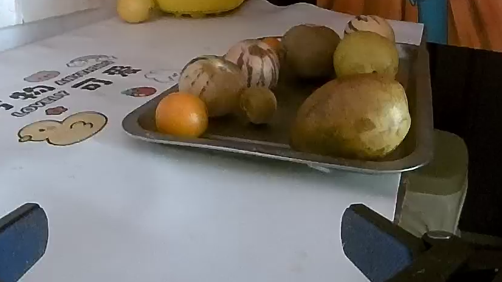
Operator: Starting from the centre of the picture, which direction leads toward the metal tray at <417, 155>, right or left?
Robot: right
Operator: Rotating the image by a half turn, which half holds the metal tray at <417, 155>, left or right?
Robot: left
